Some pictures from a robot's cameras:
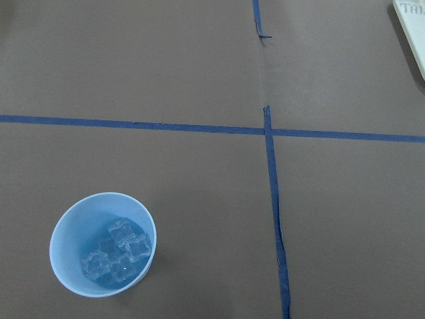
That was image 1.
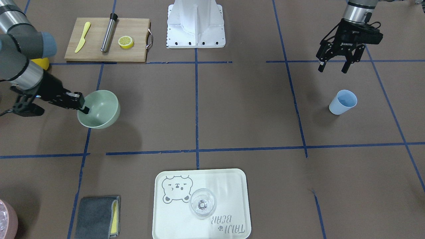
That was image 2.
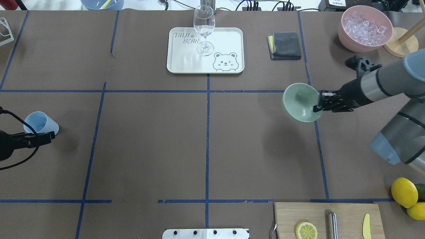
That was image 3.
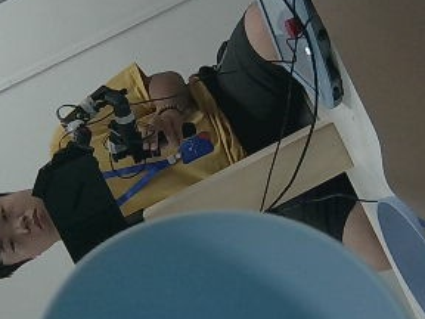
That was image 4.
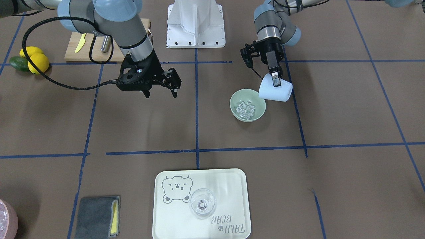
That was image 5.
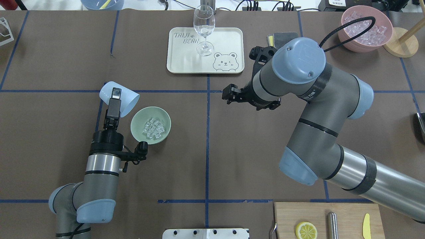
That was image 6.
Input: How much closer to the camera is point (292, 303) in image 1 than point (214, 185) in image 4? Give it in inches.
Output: 38
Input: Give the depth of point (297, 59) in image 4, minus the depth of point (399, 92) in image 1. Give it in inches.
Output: 28
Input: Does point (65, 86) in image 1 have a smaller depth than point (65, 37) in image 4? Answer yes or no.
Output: yes
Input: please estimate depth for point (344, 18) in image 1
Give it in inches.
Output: 20
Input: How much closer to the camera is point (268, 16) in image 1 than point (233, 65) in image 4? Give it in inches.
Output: 40
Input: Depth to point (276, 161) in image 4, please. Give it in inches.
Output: 49
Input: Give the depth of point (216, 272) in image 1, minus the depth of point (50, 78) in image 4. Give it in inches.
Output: -83
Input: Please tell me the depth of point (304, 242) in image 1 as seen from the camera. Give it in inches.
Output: 13
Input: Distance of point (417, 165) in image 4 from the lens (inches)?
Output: 24
